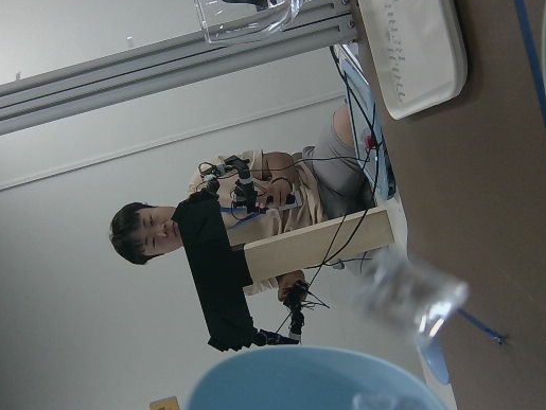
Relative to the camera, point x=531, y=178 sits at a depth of 34.3 cm.
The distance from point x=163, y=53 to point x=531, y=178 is 49.9 cm.
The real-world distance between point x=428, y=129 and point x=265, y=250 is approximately 83.8 cm.
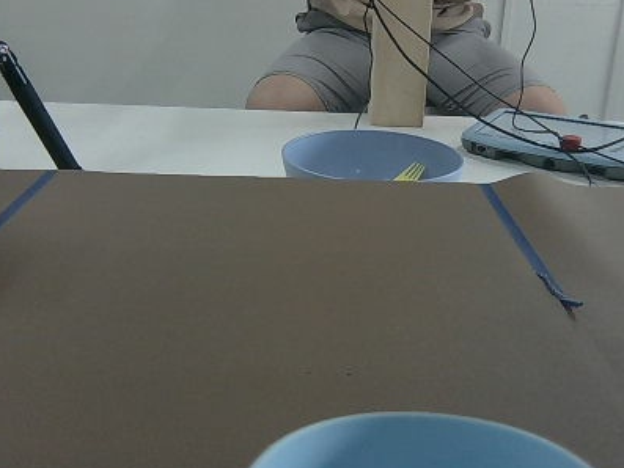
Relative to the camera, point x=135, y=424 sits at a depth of 35.6 cm.
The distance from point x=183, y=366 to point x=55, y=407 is 6.5 cm.
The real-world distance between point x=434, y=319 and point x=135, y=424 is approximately 18.7 cm.
